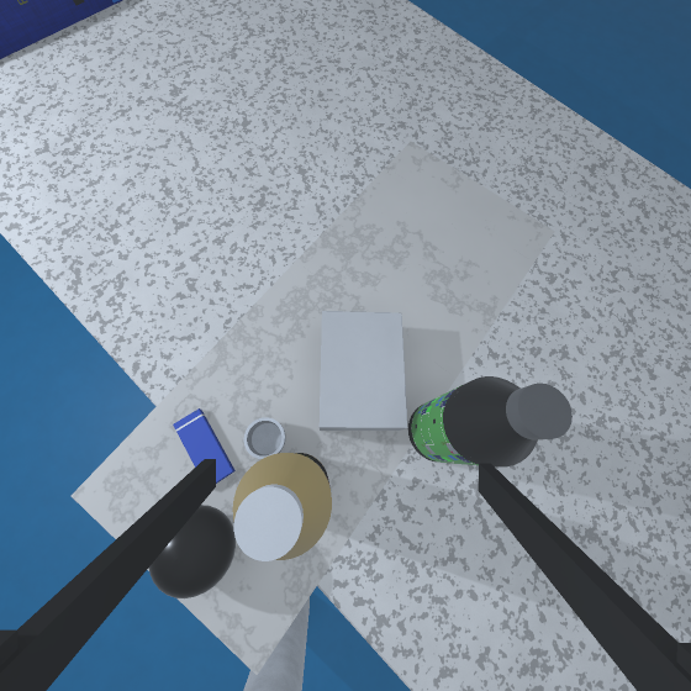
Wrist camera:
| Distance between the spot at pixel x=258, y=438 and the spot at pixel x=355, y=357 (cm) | 13 |
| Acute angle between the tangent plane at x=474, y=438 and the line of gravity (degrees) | 26 |
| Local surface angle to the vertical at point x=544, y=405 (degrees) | 90 |
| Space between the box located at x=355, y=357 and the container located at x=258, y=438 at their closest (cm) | 3 |
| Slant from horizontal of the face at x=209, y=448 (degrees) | 0 |
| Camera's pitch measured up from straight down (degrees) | 18 |
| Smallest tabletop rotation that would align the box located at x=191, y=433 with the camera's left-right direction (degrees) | 56 |
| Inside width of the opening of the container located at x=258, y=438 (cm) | 3 |
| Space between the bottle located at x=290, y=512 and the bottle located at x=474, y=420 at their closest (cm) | 9 |
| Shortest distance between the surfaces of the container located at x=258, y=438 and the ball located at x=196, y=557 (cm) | 5 |
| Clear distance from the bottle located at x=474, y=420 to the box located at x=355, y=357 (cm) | 1 |
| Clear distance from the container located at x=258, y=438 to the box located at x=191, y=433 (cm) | 2 |
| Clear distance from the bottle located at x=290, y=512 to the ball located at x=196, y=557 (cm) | 3 |
